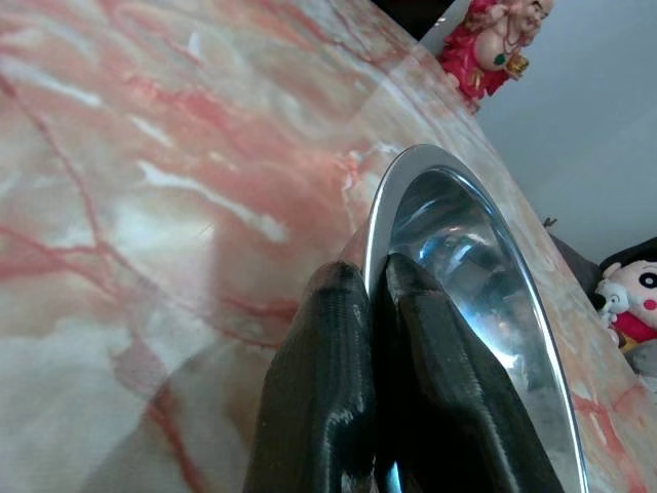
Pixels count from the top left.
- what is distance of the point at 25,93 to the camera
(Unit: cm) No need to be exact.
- 16 cm from the camera.
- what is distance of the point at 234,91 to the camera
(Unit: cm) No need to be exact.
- 25 cm from the camera.
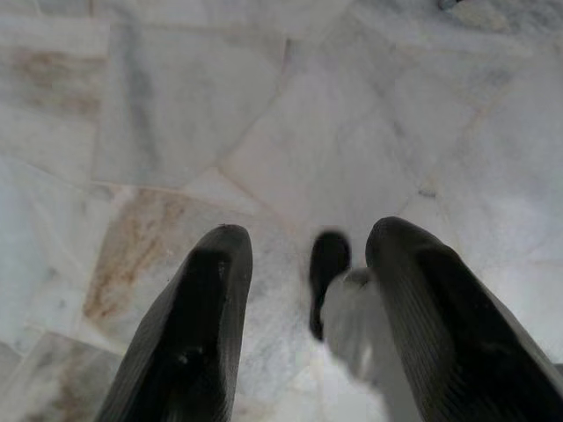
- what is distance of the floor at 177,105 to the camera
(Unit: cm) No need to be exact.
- 67 cm from the camera.
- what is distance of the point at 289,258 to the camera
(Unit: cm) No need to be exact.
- 65 cm from the camera.
